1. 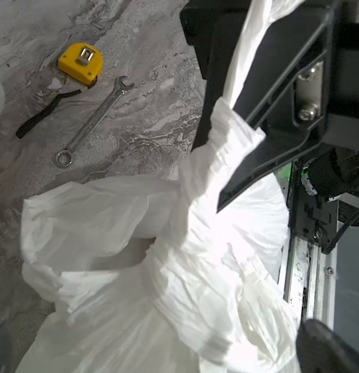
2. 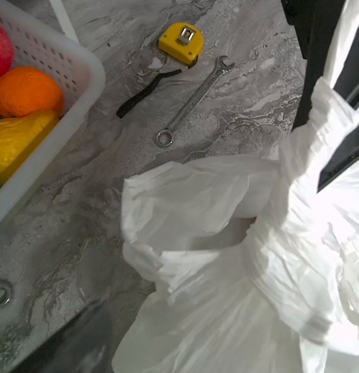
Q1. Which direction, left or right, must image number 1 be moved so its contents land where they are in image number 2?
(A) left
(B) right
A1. (B) right

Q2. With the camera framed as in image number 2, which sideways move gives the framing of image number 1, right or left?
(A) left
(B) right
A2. (B) right

